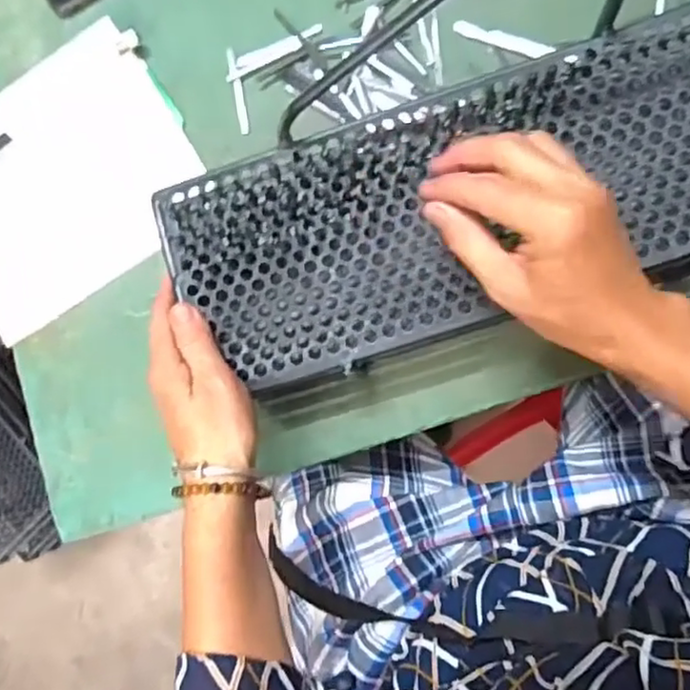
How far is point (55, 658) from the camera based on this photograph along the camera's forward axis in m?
1.151

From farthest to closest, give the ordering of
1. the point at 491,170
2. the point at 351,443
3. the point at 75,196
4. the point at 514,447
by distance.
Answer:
the point at 514,447, the point at 75,196, the point at 351,443, the point at 491,170

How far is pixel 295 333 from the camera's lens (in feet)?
1.323

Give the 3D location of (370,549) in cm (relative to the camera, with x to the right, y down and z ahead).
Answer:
(2.0, 15.1, 49.5)

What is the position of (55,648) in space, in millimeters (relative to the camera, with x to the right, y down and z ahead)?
(-486, 510, 1152)

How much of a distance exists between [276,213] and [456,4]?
0.745ft

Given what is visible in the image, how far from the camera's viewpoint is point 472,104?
1.257ft

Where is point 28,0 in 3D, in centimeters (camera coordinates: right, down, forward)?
(-25.3, -27.6, 52.2)

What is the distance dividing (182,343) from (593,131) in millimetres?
276

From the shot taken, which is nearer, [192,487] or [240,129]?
[192,487]

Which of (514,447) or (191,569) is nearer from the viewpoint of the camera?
(191,569)

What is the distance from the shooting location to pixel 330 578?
0.504 m

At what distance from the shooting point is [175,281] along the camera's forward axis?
417mm

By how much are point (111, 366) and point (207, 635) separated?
217 mm

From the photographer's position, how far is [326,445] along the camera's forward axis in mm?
456

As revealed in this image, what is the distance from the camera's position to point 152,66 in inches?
19.67

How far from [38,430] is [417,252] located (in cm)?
31.2

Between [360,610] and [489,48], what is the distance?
0.414m

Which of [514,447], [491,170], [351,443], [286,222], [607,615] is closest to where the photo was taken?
[491,170]

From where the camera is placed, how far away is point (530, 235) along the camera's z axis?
30.2cm

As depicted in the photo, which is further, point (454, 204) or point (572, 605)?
point (572, 605)

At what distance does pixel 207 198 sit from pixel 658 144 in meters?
0.276

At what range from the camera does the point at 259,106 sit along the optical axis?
489mm
